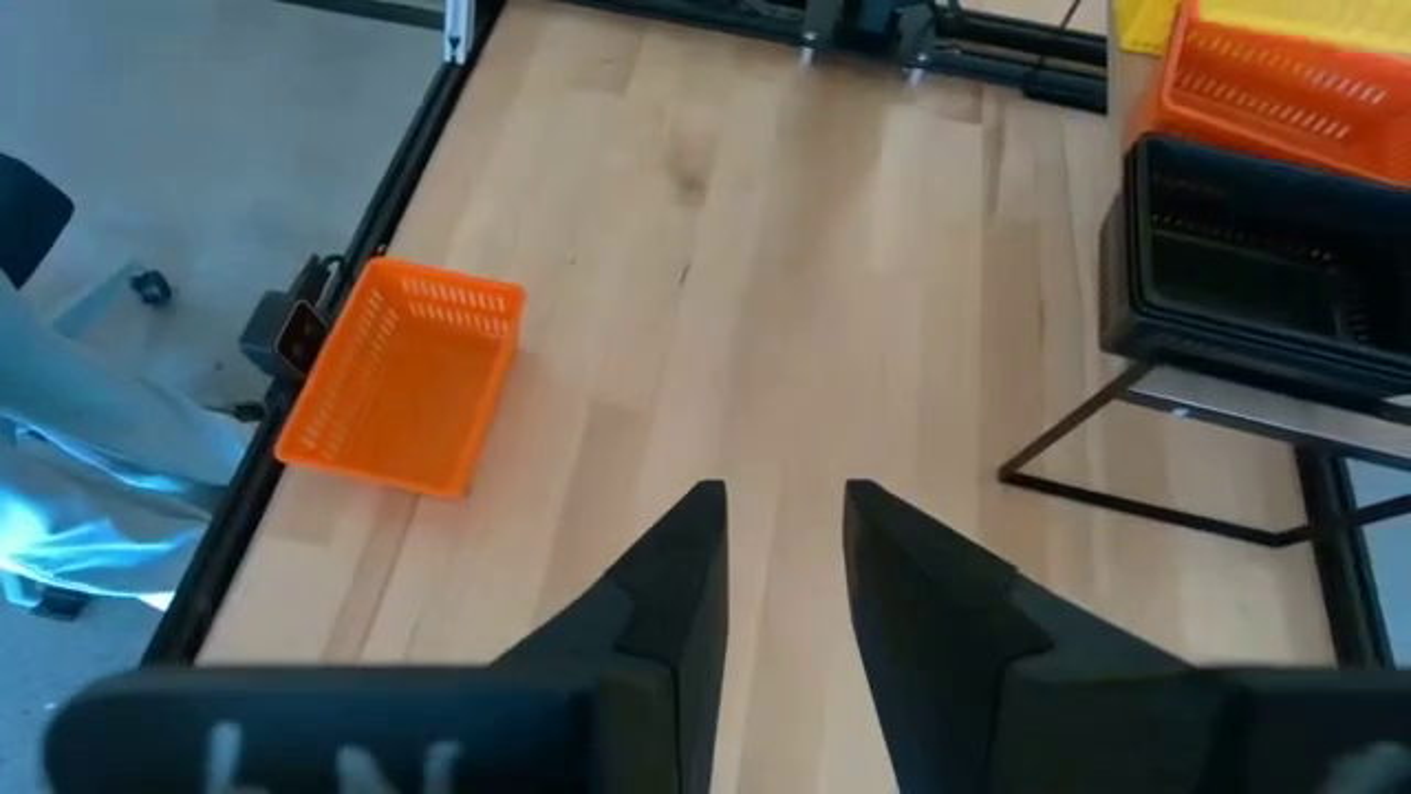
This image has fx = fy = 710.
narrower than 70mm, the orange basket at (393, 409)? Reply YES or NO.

NO

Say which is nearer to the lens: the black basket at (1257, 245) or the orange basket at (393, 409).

the black basket

